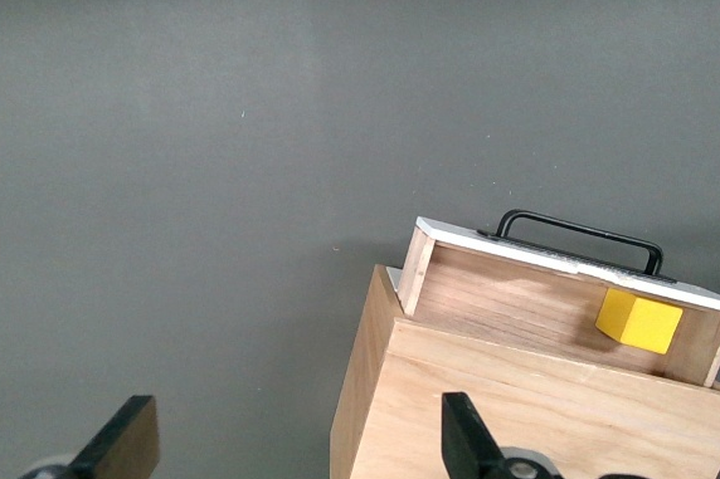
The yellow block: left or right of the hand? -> Right
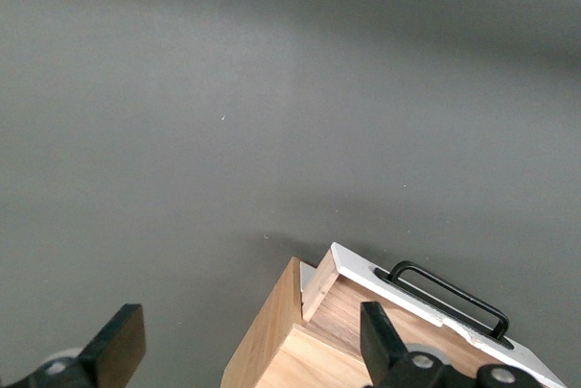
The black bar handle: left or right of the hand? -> Right
